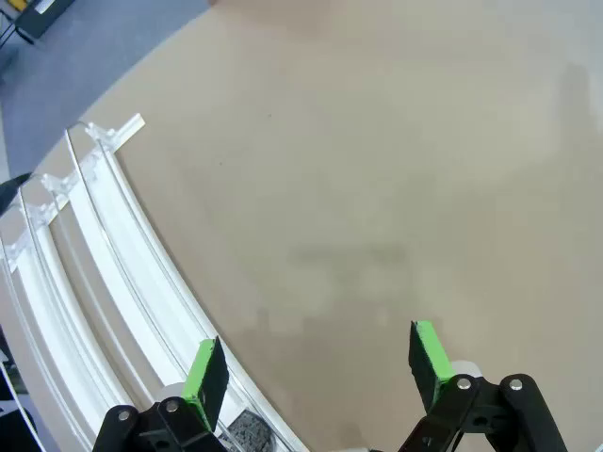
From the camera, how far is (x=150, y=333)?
0.833ft

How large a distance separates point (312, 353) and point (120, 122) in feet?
0.896

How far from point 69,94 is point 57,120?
0.143 meters

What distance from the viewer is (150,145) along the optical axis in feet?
0.920

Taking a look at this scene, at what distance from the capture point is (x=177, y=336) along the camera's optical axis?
249 mm

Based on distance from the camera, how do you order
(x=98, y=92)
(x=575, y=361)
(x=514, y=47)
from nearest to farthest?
(x=575, y=361) → (x=514, y=47) → (x=98, y=92)

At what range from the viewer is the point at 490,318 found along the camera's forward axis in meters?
0.219

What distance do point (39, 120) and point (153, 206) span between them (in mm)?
1756

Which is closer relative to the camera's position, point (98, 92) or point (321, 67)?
point (321, 67)

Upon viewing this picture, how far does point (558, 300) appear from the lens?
0.692 feet

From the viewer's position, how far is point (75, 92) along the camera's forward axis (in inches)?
52.53

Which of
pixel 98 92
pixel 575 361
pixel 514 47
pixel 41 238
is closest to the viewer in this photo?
pixel 575 361

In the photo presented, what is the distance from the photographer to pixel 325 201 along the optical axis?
0.820ft

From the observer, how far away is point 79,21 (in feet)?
4.693

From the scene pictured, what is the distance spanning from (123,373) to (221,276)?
131 mm

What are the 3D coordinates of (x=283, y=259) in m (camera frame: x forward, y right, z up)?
(0.249, -0.014, -0.020)

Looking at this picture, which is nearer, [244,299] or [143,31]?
[244,299]

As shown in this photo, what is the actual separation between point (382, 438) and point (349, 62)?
301 mm

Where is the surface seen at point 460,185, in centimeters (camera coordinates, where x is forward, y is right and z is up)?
(23.6, 11.9, 3.5)

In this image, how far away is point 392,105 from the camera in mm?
252

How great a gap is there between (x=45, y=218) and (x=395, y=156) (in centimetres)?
34.3

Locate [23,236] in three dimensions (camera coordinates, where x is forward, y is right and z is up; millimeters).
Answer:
(291, -310, -6)

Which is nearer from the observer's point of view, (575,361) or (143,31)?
(575,361)
